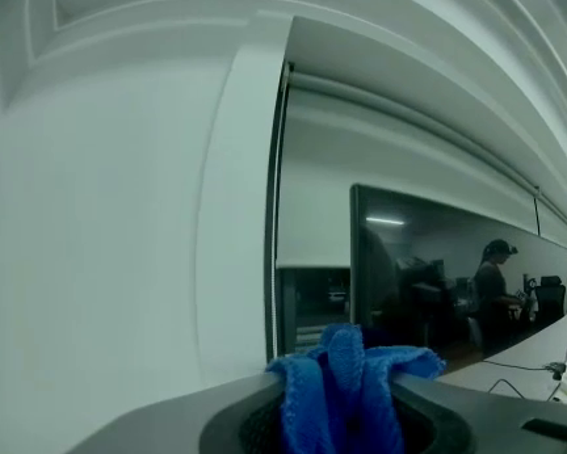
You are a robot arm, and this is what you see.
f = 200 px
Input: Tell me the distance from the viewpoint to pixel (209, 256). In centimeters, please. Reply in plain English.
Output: The distance from the camera to pixel (209, 256) is 27.6 centimetres.
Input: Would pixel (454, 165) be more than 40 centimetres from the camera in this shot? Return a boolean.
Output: True
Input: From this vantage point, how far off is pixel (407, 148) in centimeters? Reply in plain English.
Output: The range from the camera to pixel (407, 148) is 62.3 centimetres.
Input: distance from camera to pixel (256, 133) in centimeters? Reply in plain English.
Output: From where the picture was taken, pixel (256, 133) is about 31.8 centimetres away.
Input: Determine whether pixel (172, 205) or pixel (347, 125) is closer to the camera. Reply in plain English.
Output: Of pixel (172, 205) and pixel (347, 125), the lower depth value goes to pixel (172, 205).
